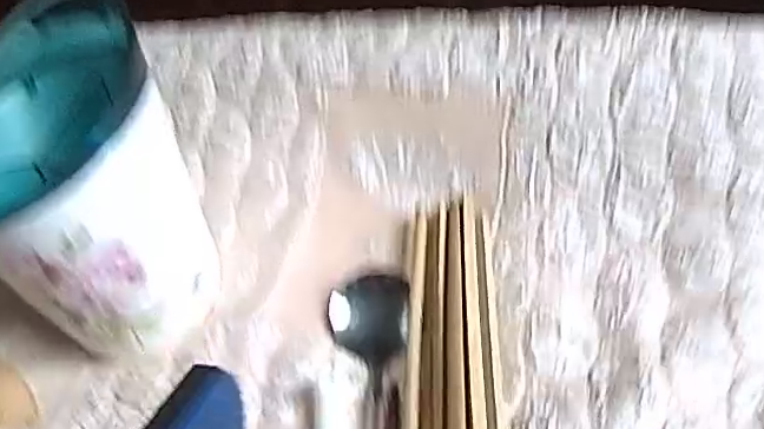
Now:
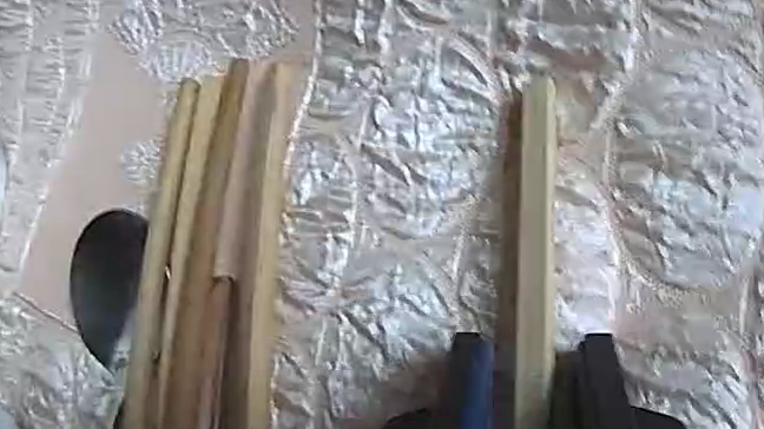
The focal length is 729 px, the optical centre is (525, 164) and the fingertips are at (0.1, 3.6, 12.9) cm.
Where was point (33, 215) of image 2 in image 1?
[273, 270]
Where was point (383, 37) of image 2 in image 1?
[545, 198]
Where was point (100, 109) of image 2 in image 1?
[333, 214]
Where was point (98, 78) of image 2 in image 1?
[326, 195]
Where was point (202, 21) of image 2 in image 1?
[418, 175]
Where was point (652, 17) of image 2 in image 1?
[678, 199]
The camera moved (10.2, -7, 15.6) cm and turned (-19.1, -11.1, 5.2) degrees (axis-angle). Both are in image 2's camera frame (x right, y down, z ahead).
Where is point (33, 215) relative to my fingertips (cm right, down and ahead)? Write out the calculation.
Match in image 1: (273, 270)
Lens distortion: too large to triangulate
Depth ≈ 19.4 cm
Right of the camera ≈ -15.8 cm
Down from the camera ≈ 1.6 cm
Offset = (right, down, depth) − fingertips = (-15.8, 1.6, 19.4) − (0.1, 3.6, 12.9) = (-15.9, -2.0, 6.5) cm
Would closing now pinch that exact spot? no
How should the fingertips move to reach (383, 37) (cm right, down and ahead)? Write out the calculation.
Match in image 1: (545, 198)
Lens distortion: small
With the camera's turn undone = (545, 198) rotated by (19.1, 11.1, -5.2) degrees = (686, -63)
Disparity in x = 686 − 383 = 303 px
Pixels from centre = 686 − 525 = 161 px
Depth = (focal length × move right − pixels from centre × move ahead) ÷ disparity = (729 × 10.2 − 161 × 15.6) ÷ 303 = (7435.8 − 2511.6) ÷ 303 = 4924.2 ÷ 303 = 16.3 cm
Right of the camera = (x − centre x) × depth ÷ focal length = (383 − 525) × 16.3 ÷ 729 = -3.2 cm
Down from the camera = (y − centre y) × depth ÷ focal length = (37 − 164) × 16.3 ÷ 729 = -2.8 cm
Offset = (right, down, depth) − fingertips = (-3.2, -2.8, 16.3) − (0.1, 3.6, 12.9) = (-3.3, -6.4, 3.4) cm
Would closing now pinch that exact spot? no
